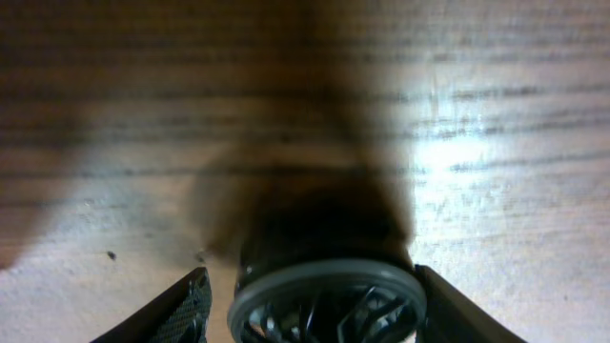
Estimate depth: the point at (93,110).
Answer: 6.4 centimeters, roughly.
Estimate depth: the point at (303,212).
Answer: I'd say 8.4 centimeters.
What's the depth to the point at (274,138)?
Answer: Depth: 7.0 centimeters.
What's the depth to the point at (549,200)?
Answer: It's roughly 8.7 centimeters from the lens.
Find the distance between the point at (549,200) and the point at (464,319).
Answer: 4.8 centimeters
In this picture, how far from the camera is the point at (97,171)?
Answer: Its depth is about 7.4 centimeters.
Less than 4.2 centimeters from the camera: is that where the point at (71,235) is? Return a boolean.
Answer: False
